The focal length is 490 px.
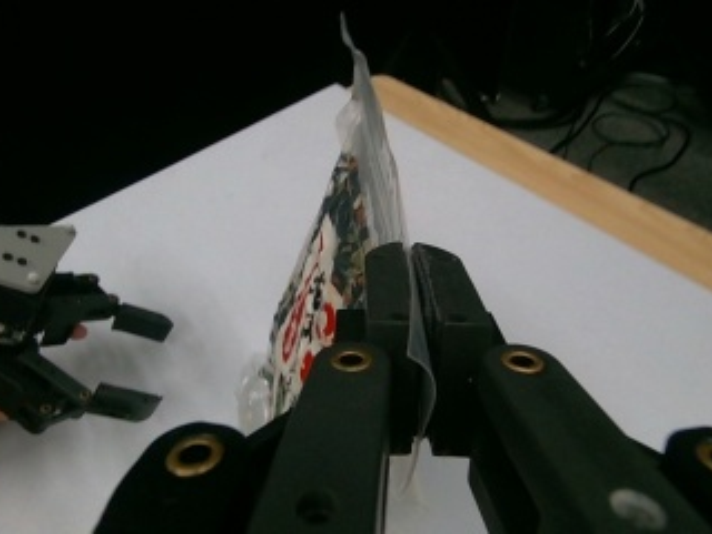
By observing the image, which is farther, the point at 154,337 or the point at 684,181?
the point at 684,181

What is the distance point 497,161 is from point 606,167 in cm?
106.7

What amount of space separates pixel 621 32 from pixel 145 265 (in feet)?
5.709

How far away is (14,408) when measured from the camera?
0.279 meters

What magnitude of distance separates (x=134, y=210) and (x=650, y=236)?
1.681 ft

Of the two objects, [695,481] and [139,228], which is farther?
[139,228]

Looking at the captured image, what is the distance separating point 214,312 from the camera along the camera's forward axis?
41.6 cm

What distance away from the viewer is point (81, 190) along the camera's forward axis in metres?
0.901

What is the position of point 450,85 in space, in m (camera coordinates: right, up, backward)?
(0.316, 0.604, -1.602)

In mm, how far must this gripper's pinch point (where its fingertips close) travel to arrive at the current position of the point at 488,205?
375

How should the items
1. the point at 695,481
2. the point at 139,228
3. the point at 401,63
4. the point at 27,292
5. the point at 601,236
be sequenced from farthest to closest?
the point at 401,63
the point at 139,228
the point at 601,236
the point at 27,292
the point at 695,481

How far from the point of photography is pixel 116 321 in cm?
36.8

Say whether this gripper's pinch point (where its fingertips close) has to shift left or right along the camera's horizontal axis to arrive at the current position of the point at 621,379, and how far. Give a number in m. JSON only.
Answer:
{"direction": "right", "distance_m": 0.177}

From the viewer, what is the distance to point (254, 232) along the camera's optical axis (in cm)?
47.2

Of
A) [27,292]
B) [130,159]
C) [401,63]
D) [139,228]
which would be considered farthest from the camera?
[401,63]

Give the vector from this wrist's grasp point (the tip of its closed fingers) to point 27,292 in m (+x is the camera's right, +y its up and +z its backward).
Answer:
(-0.209, -0.009, -0.182)

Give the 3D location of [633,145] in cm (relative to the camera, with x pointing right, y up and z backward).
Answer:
(84.9, 37.2, -145.6)

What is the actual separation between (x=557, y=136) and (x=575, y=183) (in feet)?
3.792

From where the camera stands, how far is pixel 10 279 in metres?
0.267

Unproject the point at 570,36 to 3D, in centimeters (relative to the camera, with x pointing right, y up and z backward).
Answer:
(65.1, 69.8, -144.2)

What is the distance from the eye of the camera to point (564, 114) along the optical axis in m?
1.593

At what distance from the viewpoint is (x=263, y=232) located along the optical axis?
471 millimetres

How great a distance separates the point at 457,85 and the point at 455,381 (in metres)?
1.606

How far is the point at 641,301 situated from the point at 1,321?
44.4 cm

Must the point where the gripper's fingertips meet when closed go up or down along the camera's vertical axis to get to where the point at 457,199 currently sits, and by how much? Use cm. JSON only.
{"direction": "up", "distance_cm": 7.3}

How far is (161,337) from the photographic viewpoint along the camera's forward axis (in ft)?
1.255

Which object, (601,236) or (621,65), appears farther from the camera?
(621,65)
